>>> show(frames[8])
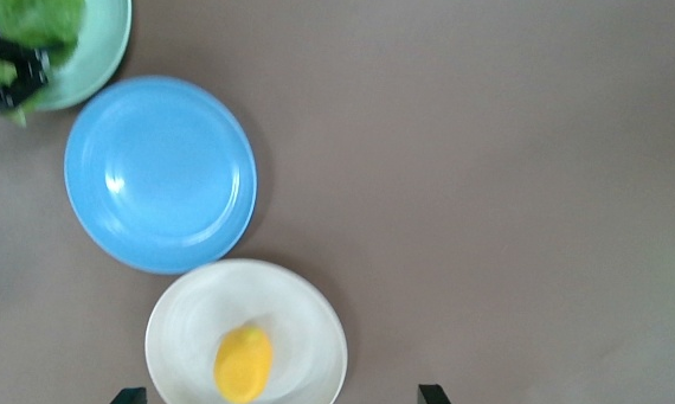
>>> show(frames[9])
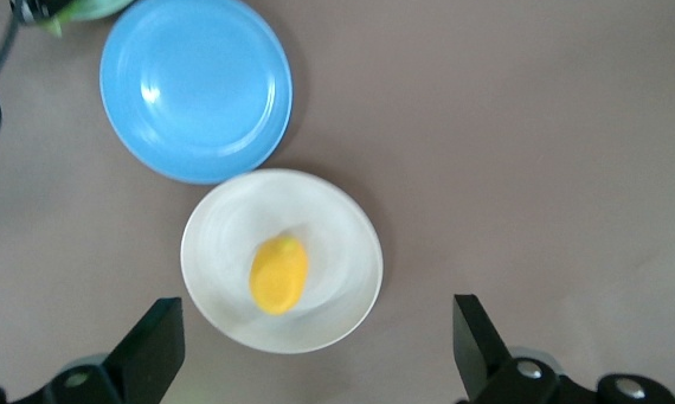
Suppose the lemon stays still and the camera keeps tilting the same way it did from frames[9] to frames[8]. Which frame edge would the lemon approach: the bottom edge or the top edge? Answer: the bottom edge
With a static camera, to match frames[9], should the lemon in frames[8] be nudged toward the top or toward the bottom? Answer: toward the top
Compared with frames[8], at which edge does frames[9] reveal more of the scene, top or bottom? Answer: bottom
